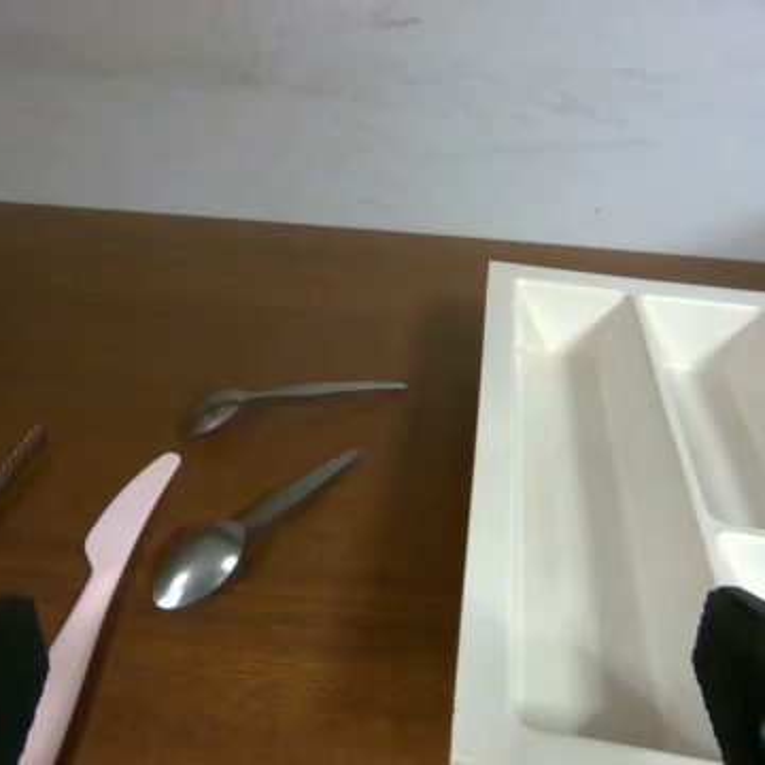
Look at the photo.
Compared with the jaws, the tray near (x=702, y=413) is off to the right.
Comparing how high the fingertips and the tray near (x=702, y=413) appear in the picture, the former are lower.
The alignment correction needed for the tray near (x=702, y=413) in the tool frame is 19.7 cm to the right and 12.6 cm down.
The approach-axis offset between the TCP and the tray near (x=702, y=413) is 29.5 cm.
